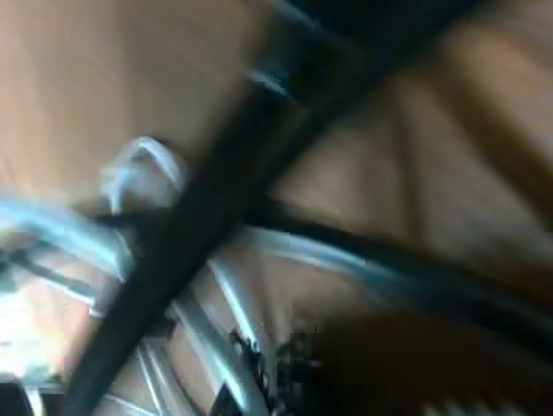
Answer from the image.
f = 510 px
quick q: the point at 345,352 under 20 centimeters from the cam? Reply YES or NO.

YES

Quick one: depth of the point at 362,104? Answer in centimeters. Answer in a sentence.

Looking through the camera, the point at 362,104 is about 6.5 centimeters away.

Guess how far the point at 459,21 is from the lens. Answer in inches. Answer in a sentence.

The range from the camera to the point at 459,21 is 2.0 inches.

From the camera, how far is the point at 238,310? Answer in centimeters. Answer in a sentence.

From the lens, the point at 238,310 is about 10.9 centimeters away.

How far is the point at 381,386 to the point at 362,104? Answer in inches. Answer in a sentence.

The straight-line distance between the point at 381,386 and the point at 362,104 is 1.7 inches.

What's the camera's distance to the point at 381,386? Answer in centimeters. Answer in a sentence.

From the lens, the point at 381,386 is about 7.7 centimeters away.

